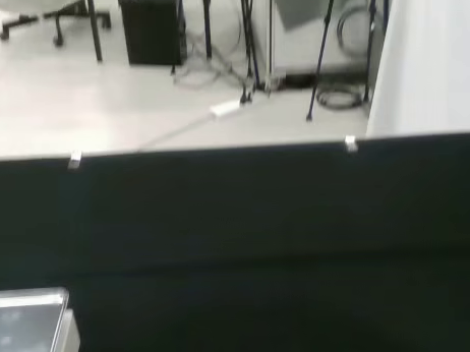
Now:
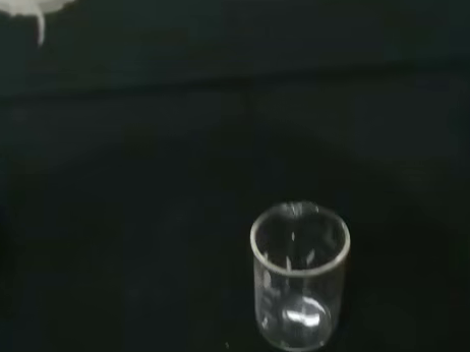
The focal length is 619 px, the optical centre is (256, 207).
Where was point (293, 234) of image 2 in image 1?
out of view
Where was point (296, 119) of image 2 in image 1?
[335, 295]
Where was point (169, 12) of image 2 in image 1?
[231, 203]
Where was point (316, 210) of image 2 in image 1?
out of view
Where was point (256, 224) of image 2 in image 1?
out of view
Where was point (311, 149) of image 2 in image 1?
[349, 320]
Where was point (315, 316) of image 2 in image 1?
out of view
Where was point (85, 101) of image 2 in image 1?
[165, 275]
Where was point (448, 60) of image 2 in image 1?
[460, 250]
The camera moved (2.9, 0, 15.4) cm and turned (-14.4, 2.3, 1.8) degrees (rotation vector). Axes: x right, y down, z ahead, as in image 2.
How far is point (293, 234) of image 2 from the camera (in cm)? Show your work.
Match in image 1: out of view, so can't triangulate
Depth ≈ 46.4 cm
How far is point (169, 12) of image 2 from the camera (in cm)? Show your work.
Match in image 1: (231, 203)
Lens distortion: small
Without the rotation = (231, 203) rotated by (14.4, -2.3, -1.8) degrees = (202, 45)
Disparity in x = 202 - 169 = 33 px
Pixels from centre = 202 - 256 = -54 px
Depth = (focal length · move right - pixels from centre · move ahead) / disparity = (619 · 2.9 - (-54) · 15.4) / 33 = (1795.1 - (-831.6)) / 33 = 2626.7 / 33 = 79.6 cm
